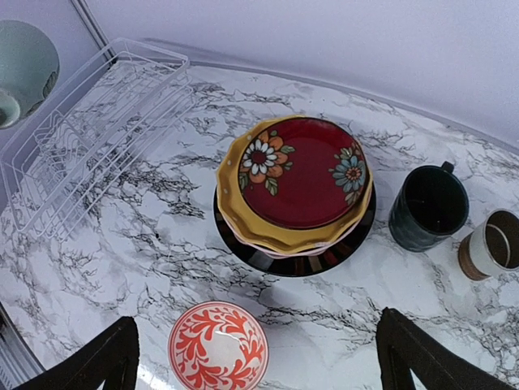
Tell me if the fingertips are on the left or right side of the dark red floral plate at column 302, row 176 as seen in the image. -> left
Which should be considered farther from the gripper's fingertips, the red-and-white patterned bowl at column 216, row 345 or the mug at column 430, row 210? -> mug
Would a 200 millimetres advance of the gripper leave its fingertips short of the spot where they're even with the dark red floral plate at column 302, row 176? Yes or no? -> yes
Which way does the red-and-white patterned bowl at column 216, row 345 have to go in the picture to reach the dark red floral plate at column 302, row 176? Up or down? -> up
